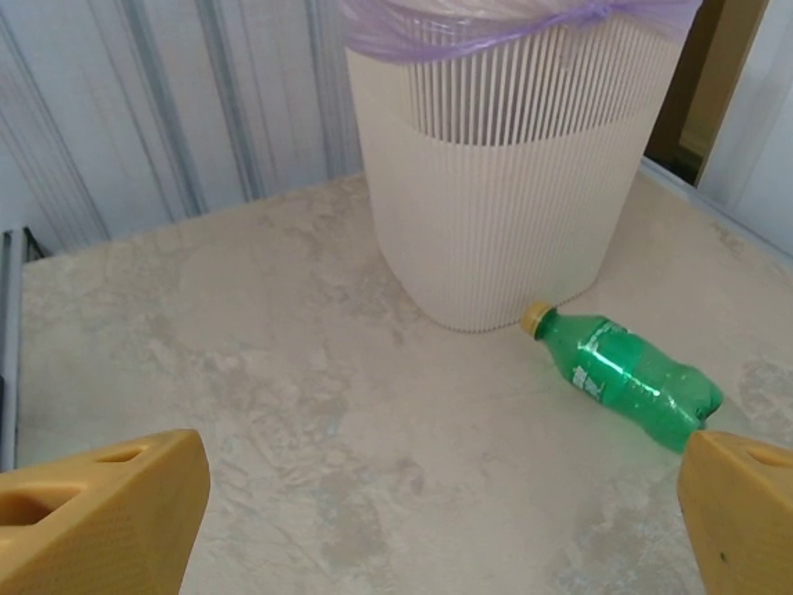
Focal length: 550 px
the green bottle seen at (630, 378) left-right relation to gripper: right
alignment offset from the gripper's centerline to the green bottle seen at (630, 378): right 13.8 centimeters, down 18.9 centimeters
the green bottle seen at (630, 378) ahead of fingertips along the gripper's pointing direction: 25.5 centimeters
